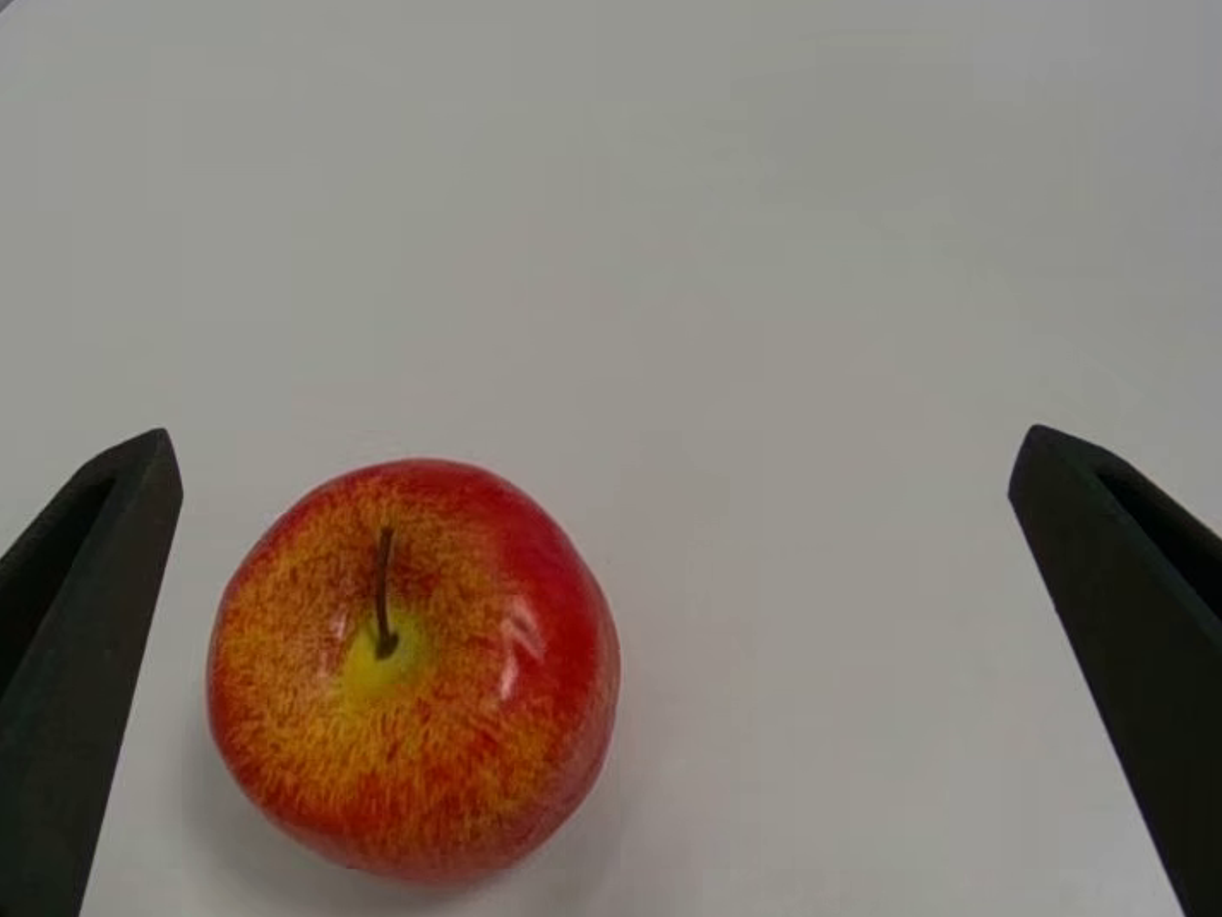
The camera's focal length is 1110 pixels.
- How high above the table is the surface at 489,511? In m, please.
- About 0.068 m.
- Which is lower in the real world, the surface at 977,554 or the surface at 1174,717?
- The surface at 977,554.
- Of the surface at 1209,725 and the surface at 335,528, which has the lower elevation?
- The surface at 335,528.
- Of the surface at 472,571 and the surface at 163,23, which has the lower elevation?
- The surface at 163,23.
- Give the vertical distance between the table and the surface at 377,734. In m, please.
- About 0.065 m.
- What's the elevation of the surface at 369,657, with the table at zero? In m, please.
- About 0.061 m.
